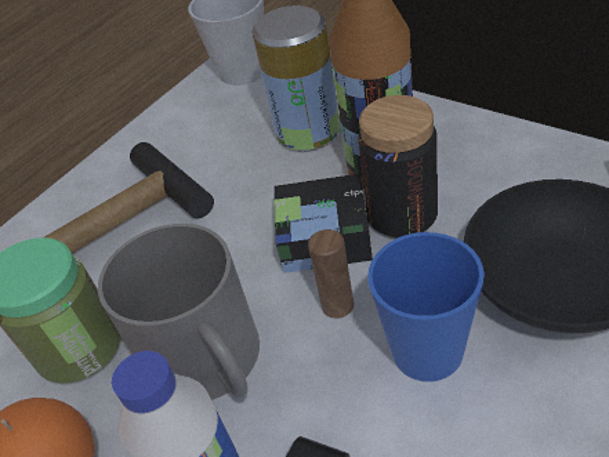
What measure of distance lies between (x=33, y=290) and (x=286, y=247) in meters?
0.189

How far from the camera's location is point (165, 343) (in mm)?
449

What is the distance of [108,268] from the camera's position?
479mm

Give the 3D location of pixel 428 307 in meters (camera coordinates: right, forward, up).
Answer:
(0.092, 0.504, -0.058)

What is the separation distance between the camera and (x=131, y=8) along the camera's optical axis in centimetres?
232.3

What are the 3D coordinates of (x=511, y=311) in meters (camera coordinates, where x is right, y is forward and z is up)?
(0.144, 0.469, -0.057)

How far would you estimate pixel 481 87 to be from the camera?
42.76 inches

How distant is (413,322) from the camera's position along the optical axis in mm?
419

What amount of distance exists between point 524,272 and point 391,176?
13.0cm

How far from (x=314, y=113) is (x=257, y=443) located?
0.318 m

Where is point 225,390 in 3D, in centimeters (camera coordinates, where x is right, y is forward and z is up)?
(-5.7, 50.1, -11.8)

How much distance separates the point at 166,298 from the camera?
542 mm

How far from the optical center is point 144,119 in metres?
0.769

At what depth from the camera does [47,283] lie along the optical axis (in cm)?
47.3

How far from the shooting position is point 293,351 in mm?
521
